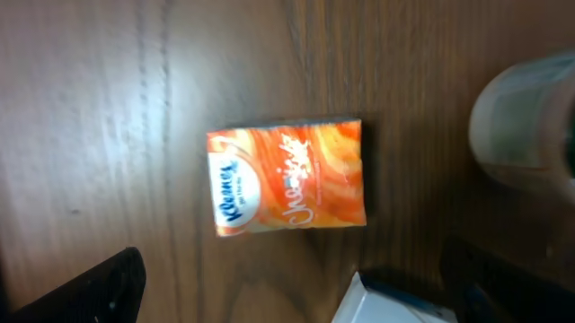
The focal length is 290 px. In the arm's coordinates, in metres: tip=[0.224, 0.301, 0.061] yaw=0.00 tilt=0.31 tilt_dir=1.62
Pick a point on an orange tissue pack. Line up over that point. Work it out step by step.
Orange tissue pack: at (287, 176)
Going straight down, the gripper lands at: (286, 223)
Offset right in the picture ≈ 0.000 m
Offset up in the picture ≈ 0.023 m
Picture right, in the arm's axes = (cos(yaw), sin(yaw)) = (cos(0.00), sin(0.00)) = (1.000, 0.000)
Picture up, in the arm's axes = (-sin(yaw), cos(yaw)) = (0.000, 1.000)
Move = offset right × picture right + offset up × picture up = 0.000 × (1.000, 0.000) + 0.023 × (0.000, 1.000) = (0.000, 0.023) m
Target = tip + move = (0.224, 0.301) + (0.000, 0.023) = (0.224, 0.324) m
Distance to move = √(0.000² + 0.023²) = 0.023 m
Lined up before moving (within 0.02 m)? 0.023 ≥ 0.02, so no
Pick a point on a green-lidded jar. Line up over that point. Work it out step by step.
Green-lidded jar: at (530, 126)
Going straight down, the gripper lands at: (286, 223)
Offset right in the picture ≈ 0.093 m
Offset up in the picture ≈ 0.047 m
Picture right, in the arm's axes = (cos(yaw), sin(yaw)) = (cos(0.00), sin(0.00)) = (1.000, 0.000)
Picture up, in the arm's axes = (-sin(yaw), cos(yaw)) = (0.000, 1.000)
Move = offset right × picture right + offset up × picture up = 0.093 × (1.000, 0.000) + 0.047 × (0.000, 1.000) = (0.093, 0.047) m
Target = tip + move = (0.224, 0.301) + (0.093, 0.047) = (0.317, 0.348) m
Distance to move = √(0.093² + 0.047²) = 0.104 m
Lined up before moving (within 0.02 m)? 0.104 ≥ 0.02, so no
